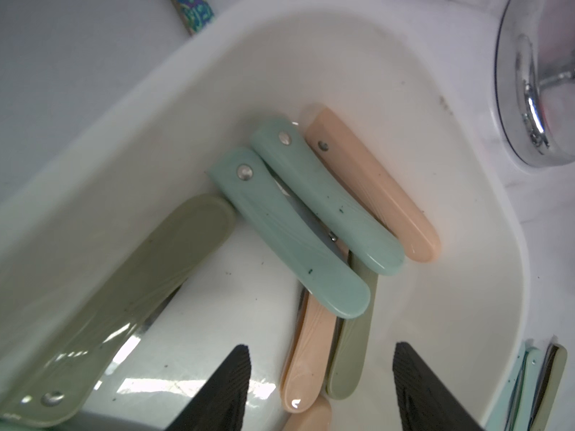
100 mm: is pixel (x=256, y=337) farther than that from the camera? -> Yes
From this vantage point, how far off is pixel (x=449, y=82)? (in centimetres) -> Approximately 15.6 cm.
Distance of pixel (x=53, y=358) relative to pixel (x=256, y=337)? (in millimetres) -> 73 mm
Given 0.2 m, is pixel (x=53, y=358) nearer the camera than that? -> Yes
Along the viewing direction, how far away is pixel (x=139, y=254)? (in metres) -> I'd estimate 0.097 m.
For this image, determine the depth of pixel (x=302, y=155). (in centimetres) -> Around 11.1 cm.
